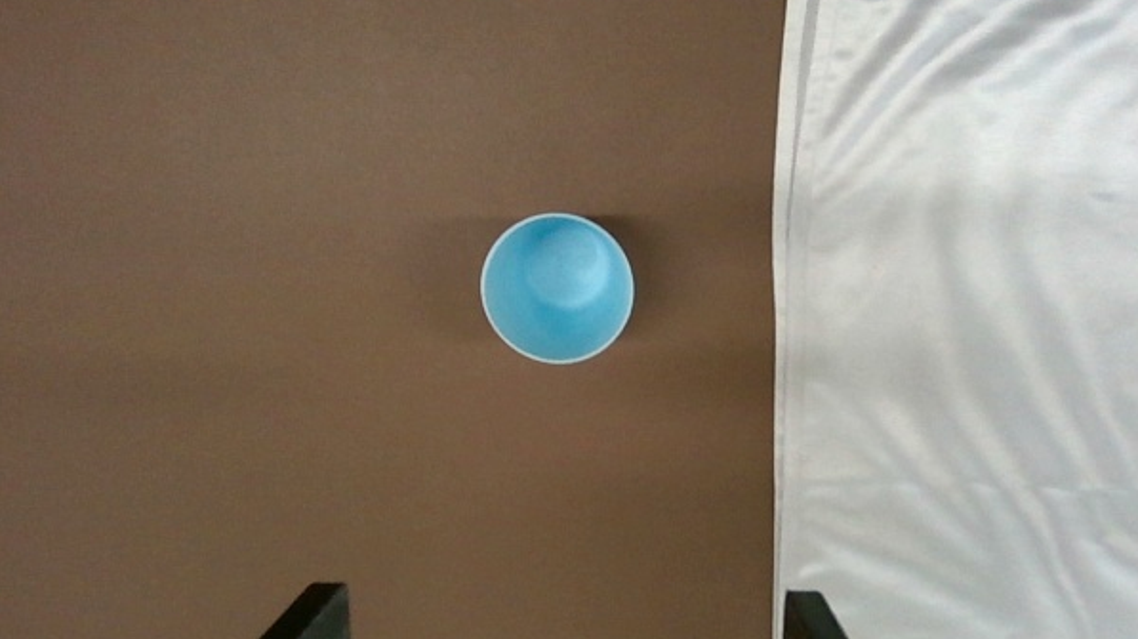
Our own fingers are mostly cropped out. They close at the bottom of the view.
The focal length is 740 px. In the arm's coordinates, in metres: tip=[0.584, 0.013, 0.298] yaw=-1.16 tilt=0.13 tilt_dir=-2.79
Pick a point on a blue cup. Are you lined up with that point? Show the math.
Blue cup: pixel (555, 275)
Spot straight below the gripper: (600, 340)
Error right in the picture ≈ -0.026 m
Error up in the picture ≈ 0.041 m
Picture right, in the arm's axes = (cos(yaw), sin(yaw)) = (cos(-1.16), sin(-1.16)) = (0.399, -0.917)
Picture up, in the arm's axes = (-sin(yaw), cos(yaw)) = (0.917, 0.399)
Move = error right × picture right + error up × picture up = -0.026 × (0.399, -0.917) + 0.041 × (0.917, 0.399) = (0.027, 0.040) m
New position = tip + move = (0.584, 0.013) + (0.027, 0.040) = (0.611, 0.053) m
Length of the move = √(0.027² + 0.040²) = 0.048 m
Lined up (within 0.02 m)? 0.048 ≥ 0.02, so no
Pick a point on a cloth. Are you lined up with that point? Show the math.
Cloth: pixel (995, 195)
Spot straight below the gripper: (600, 340)
Error right in the picture ≈ 0.239 m
Error up in the picture ≈ 0.083 m
Picture right, in the arm's axes = (cos(yaw), sin(yaw)) = (cos(-1.16), sin(-1.16)) = (0.399, -0.917)
Picture up, in the arm's axes = (-sin(yaw), cos(yaw)) = (0.917, 0.399)
Move = error right × picture right + error up × picture up = 0.239 × (0.399, -0.917) + 0.083 × (0.917, 0.399) = (0.171, -0.186) m
New position = tip + move = (0.584, 0.013) + (0.171, -0.186) = (0.755, -0.173) m
Length of the move = √(0.171² + (-0.186)²) = 0.253 m
Lined up (within 0.02 m)? 0.253 ≥ 0.02, so no
